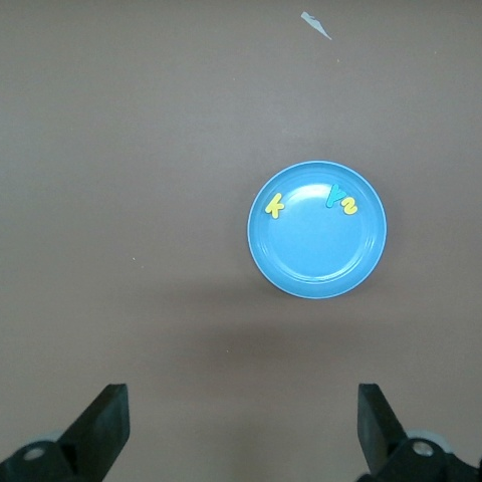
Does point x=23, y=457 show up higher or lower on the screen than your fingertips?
lower
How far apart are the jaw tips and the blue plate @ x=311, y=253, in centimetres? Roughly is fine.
42
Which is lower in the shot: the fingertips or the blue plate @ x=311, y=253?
the fingertips
